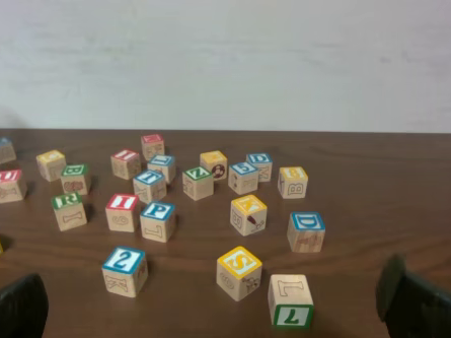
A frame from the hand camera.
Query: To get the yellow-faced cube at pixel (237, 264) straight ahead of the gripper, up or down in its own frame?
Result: It's down in the gripper's frame.
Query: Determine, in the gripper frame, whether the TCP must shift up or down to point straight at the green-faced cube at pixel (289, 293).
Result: You'd move down.
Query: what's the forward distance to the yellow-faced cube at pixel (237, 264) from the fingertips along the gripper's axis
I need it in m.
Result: Roughly 0.155m.
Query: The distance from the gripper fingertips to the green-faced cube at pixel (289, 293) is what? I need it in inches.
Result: The gap is 7.2in.
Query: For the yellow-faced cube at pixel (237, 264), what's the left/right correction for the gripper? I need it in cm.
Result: About 2.4cm right.
